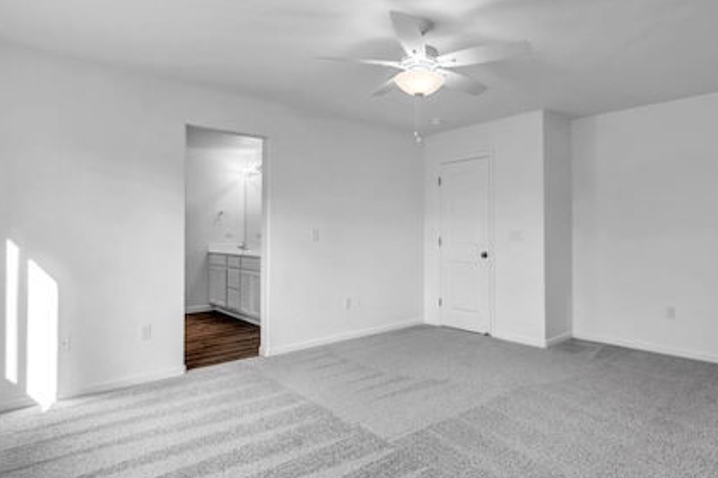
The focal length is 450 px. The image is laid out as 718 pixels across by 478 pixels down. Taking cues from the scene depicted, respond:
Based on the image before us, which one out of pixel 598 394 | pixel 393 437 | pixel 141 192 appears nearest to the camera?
pixel 393 437

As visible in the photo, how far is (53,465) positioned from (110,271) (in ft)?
4.84

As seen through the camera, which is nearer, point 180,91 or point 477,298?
point 180,91

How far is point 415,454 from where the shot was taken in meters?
2.38

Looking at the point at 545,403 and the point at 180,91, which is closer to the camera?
the point at 545,403

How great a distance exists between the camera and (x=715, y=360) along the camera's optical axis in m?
3.67

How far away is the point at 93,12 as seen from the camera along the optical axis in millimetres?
2702

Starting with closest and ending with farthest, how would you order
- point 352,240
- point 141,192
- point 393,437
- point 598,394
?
point 393,437, point 598,394, point 141,192, point 352,240

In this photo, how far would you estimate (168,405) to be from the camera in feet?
10.7

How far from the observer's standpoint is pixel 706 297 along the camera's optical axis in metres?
3.73

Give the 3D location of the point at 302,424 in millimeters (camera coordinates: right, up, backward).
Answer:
(-320, -1116, -2845)

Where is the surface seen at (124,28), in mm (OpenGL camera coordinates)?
(-1386, 1273, -2881)

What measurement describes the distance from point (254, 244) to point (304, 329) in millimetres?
2876

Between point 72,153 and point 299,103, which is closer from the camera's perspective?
point 72,153

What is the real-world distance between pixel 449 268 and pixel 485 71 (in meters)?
2.62

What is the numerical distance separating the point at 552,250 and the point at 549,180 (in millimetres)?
722

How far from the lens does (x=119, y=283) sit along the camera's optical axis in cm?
369

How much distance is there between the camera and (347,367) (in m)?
3.97

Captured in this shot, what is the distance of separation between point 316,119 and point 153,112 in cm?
152

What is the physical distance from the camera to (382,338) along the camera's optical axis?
4.94 m

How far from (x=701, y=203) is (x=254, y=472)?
413 cm

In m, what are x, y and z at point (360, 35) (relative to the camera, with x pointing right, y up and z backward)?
(0.02, 1.25, -2.74)

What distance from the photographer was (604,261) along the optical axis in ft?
14.6
